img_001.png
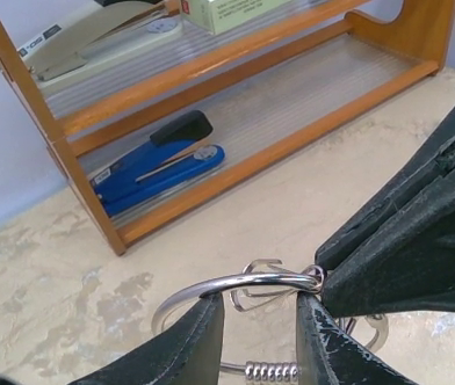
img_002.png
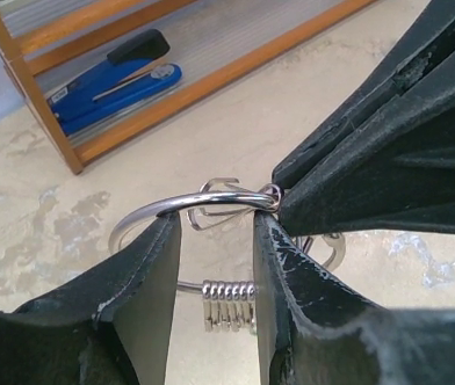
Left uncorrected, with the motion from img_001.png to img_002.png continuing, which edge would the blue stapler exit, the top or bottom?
top
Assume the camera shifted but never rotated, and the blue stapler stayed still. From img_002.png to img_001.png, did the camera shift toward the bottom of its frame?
no
